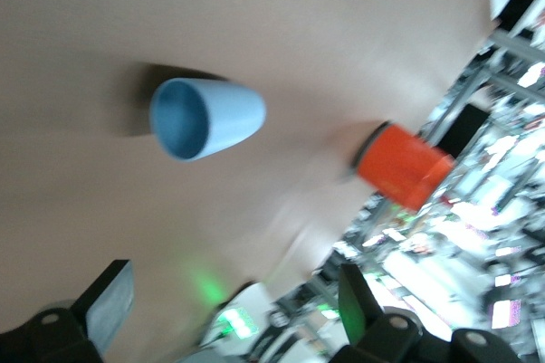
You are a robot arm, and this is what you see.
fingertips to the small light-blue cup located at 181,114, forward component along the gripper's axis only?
185 millimetres
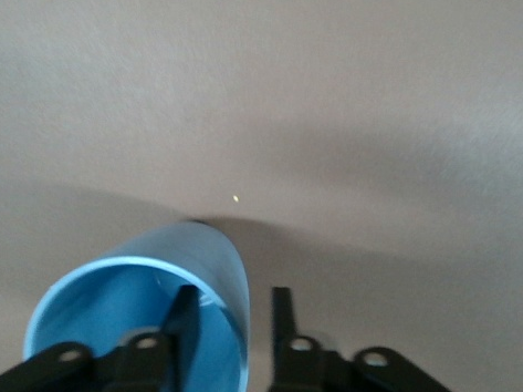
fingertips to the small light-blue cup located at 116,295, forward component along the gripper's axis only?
37 millimetres
